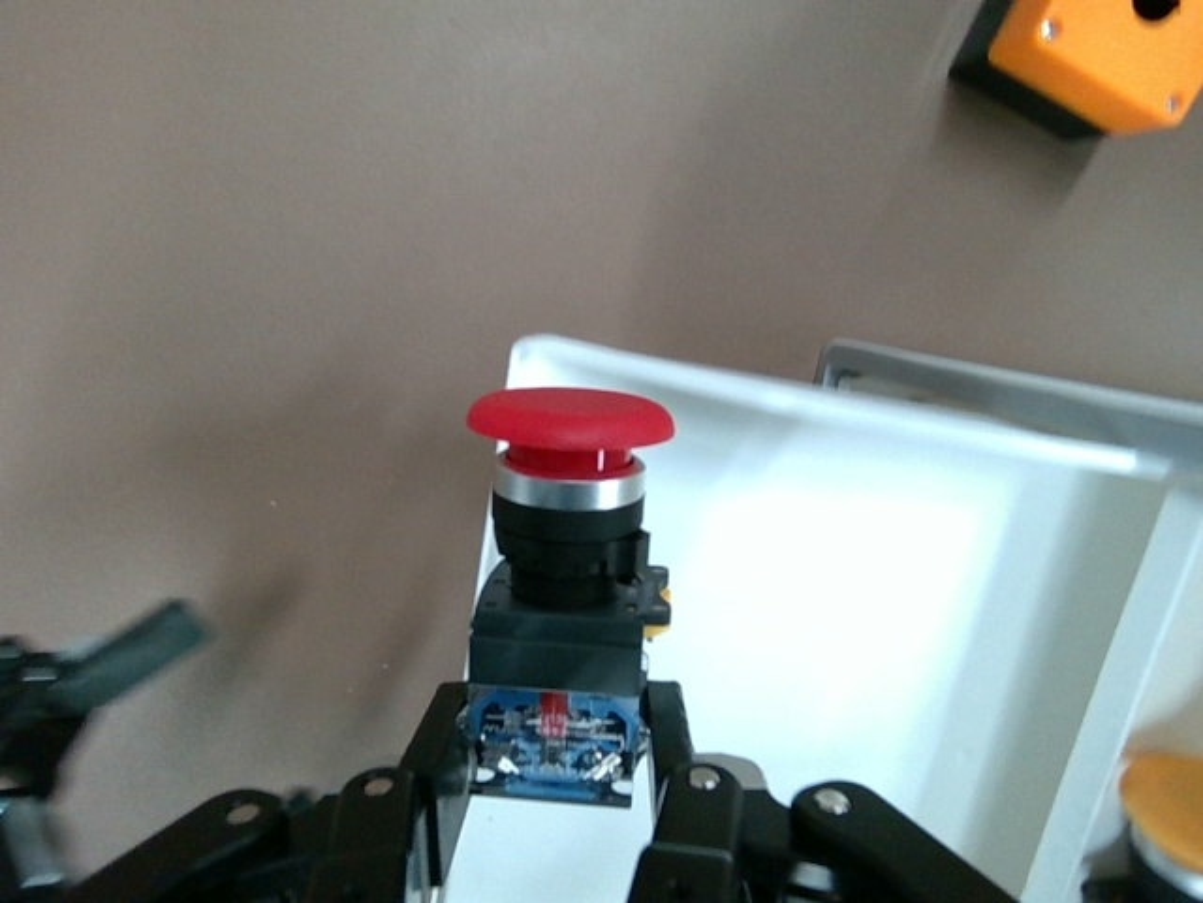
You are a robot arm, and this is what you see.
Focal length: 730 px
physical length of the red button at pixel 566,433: 3.7 cm
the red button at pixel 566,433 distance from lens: 13.1 cm
